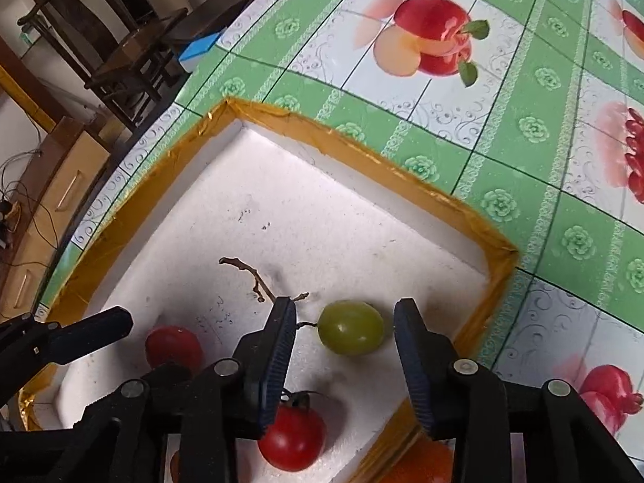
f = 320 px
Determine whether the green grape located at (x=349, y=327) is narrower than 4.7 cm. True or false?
true
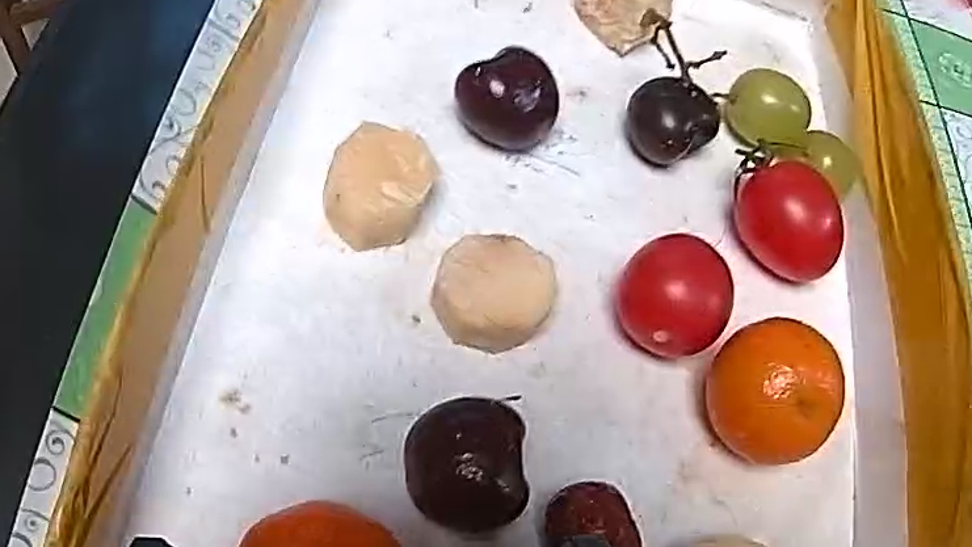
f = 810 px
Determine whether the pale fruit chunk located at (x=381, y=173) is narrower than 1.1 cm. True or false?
false
